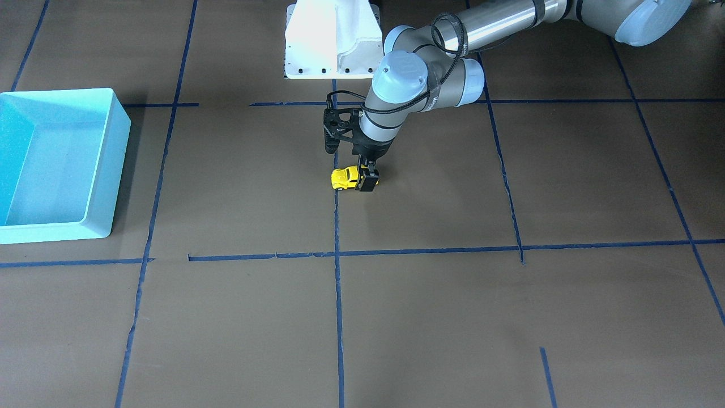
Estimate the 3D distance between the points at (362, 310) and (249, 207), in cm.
33.9
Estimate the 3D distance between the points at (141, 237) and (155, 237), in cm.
3.0
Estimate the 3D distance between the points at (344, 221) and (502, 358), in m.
0.420
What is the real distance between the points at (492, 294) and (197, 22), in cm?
104.0
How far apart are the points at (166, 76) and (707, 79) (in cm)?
146.1
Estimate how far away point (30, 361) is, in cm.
72.4
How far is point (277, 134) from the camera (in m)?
0.955
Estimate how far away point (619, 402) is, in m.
0.742
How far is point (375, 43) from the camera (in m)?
1.065
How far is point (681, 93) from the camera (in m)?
1.067
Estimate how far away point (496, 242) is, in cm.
85.7
